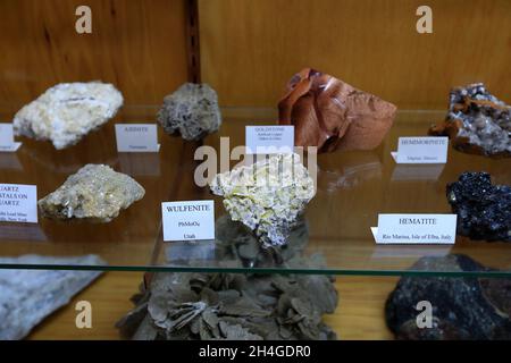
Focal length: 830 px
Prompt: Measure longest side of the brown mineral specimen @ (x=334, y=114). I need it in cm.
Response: 10.5 centimeters.

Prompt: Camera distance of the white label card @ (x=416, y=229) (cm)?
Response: 66.9 centimeters.

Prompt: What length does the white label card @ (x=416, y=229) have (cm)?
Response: 6.8 centimeters.

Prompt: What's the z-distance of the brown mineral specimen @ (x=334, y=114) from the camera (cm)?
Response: 78.8 centimeters.

